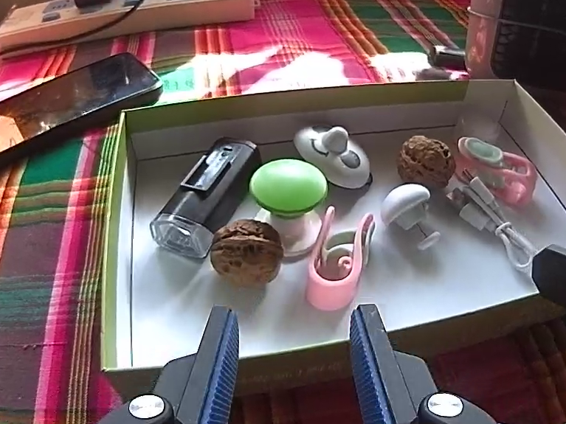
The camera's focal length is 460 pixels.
Moving the white box at (134, 262) over to the pink clip requires a horizontal shift in the frame to the right.
Horizontal move in the image needed to bring the pink clip to the walnut: left.
In this shot, the vertical image direction of the white box at (134, 262) with respect to the black flashlight is down.
In the photo, the green-capped knob appears, relative to the phone, more to the right.
In image terms, the vertical direction the white box at (134, 262) must move to reach the green-capped knob is up.
As the camera sees it, getting the black flashlight at (204, 192) to the pink clip at (338, 266) takes a move of 2 in right, 1 in down and 1 in back.
The way the walnut must go, vertically in the frame, to land at the green-capped knob is up.
